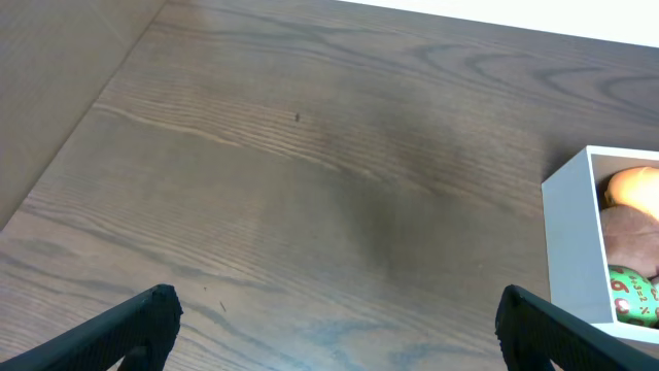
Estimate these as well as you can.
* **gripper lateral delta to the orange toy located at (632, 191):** right 33.6 cm
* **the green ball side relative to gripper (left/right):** right
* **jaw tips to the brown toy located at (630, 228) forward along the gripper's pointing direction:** 22.0 cm
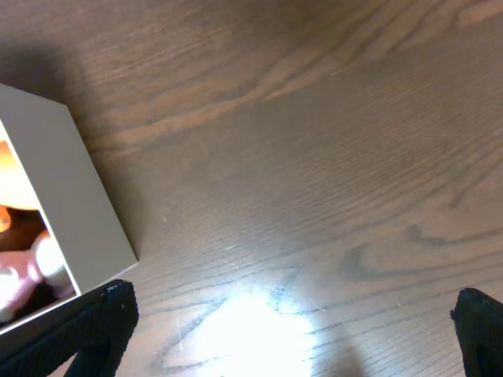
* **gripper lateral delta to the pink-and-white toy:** left 24.3 cm
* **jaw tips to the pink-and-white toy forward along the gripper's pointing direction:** 15.1 cm
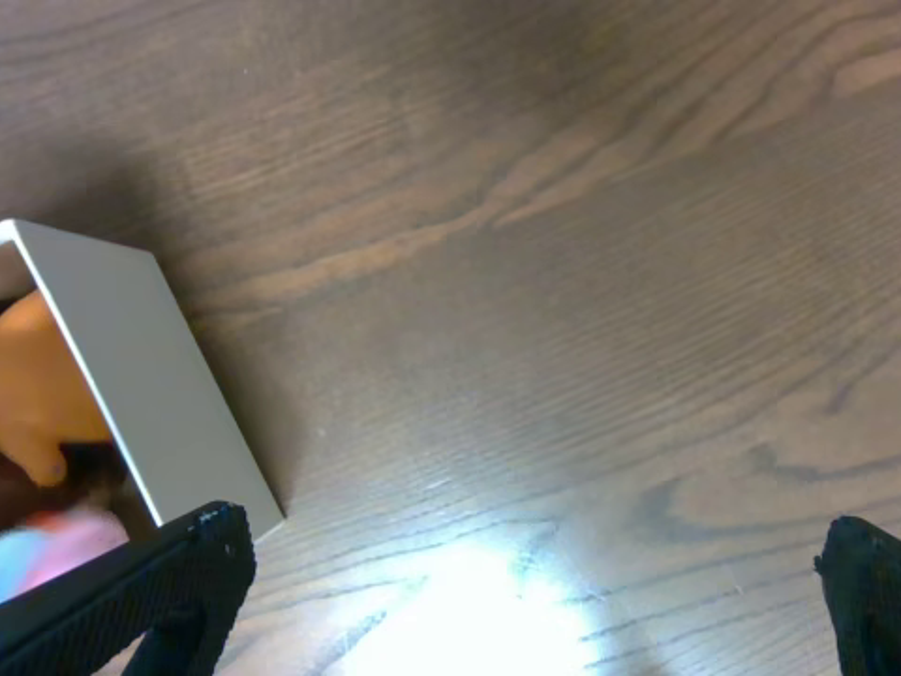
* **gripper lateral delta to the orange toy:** left 26.1 cm
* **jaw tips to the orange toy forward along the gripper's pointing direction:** 19.0 cm
